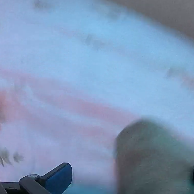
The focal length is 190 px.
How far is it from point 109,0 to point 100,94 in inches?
49.12

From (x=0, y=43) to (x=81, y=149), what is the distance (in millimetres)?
210

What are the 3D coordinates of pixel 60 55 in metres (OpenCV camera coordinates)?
(-0.057, -0.063, 0.285)

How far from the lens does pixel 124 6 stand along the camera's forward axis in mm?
1280

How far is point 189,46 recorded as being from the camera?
29.05 inches

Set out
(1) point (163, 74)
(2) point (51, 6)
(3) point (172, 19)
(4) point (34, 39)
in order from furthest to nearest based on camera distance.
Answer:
1. (3) point (172, 19)
2. (2) point (51, 6)
3. (1) point (163, 74)
4. (4) point (34, 39)

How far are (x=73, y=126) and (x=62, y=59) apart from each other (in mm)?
129

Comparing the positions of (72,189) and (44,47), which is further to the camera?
(44,47)

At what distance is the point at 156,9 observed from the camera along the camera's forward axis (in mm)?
1240

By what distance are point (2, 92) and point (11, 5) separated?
32.8 cm

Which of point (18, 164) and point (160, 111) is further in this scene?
point (160, 111)

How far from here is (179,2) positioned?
1177mm

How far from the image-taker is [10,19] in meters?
0.34

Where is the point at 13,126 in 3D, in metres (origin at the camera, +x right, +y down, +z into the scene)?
(-0.077, 0.024, 0.163)

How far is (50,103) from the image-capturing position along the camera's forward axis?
0.655 ft

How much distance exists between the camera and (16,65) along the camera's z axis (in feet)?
0.76

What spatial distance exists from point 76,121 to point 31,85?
0.07m

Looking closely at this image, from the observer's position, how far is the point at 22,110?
18.0 cm

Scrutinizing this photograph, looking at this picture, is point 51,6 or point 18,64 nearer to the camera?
point 18,64

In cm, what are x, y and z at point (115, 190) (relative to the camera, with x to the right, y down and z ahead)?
(1.4, 7.7, 14.4)

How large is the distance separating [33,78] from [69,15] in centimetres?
31.0

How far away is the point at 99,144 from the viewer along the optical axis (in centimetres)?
17.8

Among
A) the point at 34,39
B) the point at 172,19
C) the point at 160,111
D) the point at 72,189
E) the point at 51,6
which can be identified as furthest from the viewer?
the point at 172,19
